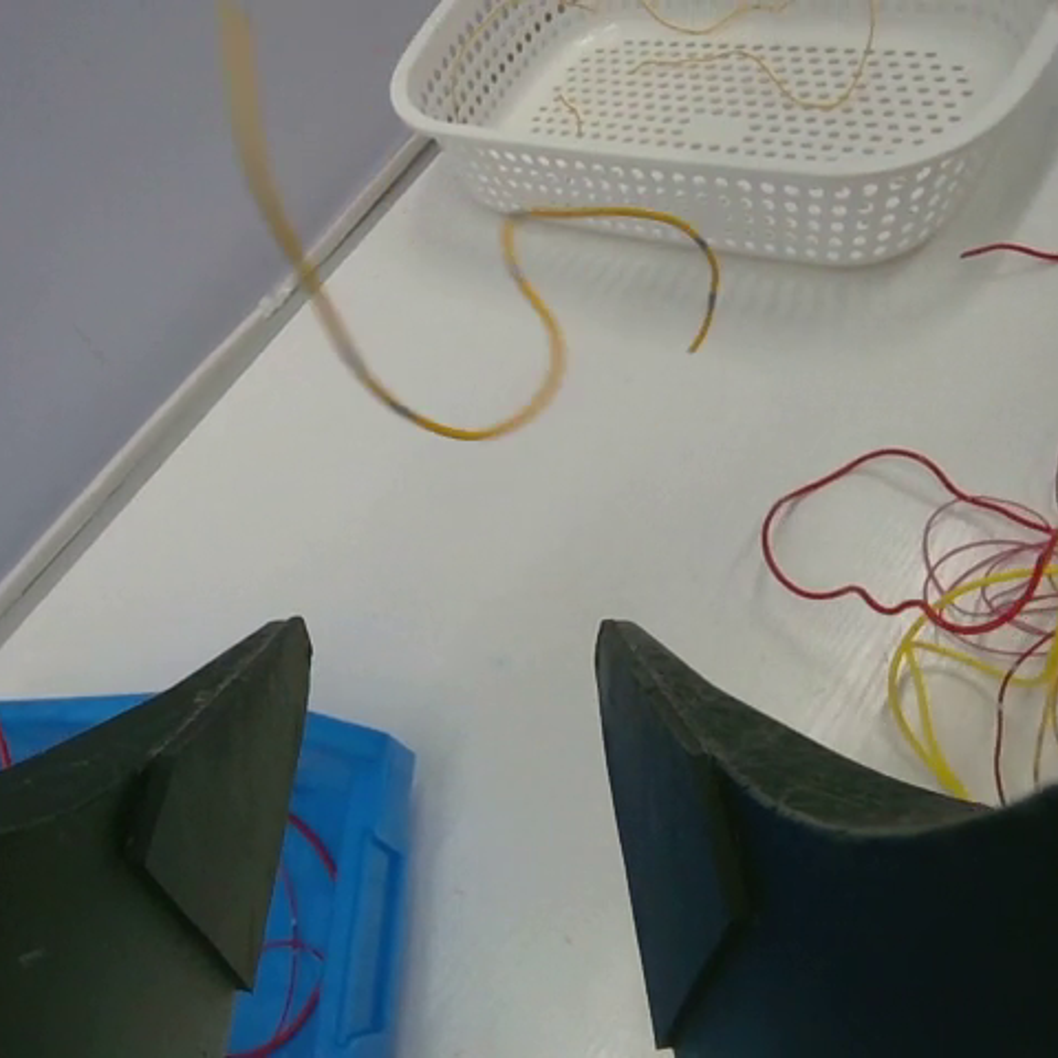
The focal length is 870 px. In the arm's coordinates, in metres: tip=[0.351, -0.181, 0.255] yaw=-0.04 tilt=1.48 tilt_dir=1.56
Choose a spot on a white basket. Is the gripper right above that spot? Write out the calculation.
White basket: pixel (783, 181)
Spot straight below the gripper: (672, 900)
Offset right in the image ≈ 0.103 m
Offset up in the image ≈ 0.292 m
Image right, in the arm's axes = (cos(yaw), sin(yaw)) = (cos(-0.04), sin(-0.04)) = (0.999, -0.040)
Image up, in the arm's axes = (-sin(yaw), cos(yaw)) = (0.040, 0.999)
Move = offset right × image right + offset up × image up = 0.103 × (0.999, -0.040) + 0.292 × (0.040, 0.999) = (0.115, 0.288) m
Goal = tip + move = (0.351, -0.181) + (0.115, 0.288) = (0.466, 0.107) m
Length of the move = √(0.115² + 0.288²) = 0.310 m
Lined up (within 0.02 m)? 0.310 ≥ 0.02, so no
